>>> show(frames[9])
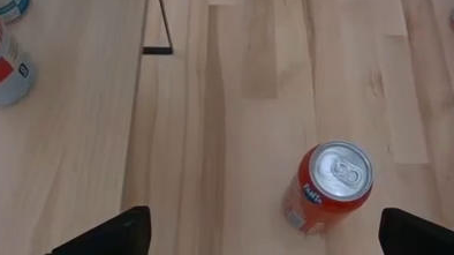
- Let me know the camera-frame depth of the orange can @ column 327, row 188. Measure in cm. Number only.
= 30.5
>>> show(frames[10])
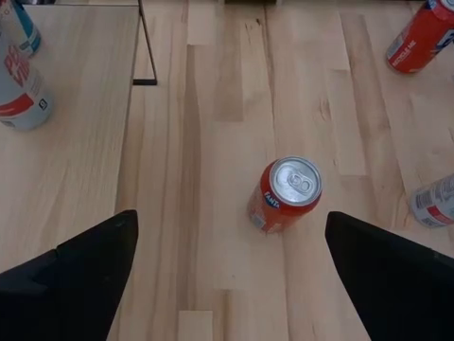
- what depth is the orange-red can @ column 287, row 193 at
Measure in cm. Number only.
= 31.5
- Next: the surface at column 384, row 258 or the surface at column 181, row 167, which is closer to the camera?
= surface at column 384, row 258
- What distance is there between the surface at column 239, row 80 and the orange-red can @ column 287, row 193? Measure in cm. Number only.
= 26.2
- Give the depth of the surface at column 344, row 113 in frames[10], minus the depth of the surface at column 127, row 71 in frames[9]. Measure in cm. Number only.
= 17.7
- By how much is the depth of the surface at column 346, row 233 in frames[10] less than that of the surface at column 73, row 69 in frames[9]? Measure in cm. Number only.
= 22.9
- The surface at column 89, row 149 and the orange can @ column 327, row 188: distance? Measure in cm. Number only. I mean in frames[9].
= 19.5
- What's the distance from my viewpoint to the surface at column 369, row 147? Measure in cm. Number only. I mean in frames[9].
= 45.2
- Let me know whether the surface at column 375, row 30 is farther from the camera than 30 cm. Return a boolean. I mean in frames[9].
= True
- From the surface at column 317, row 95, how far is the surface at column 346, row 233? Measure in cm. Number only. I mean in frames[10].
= 44.9
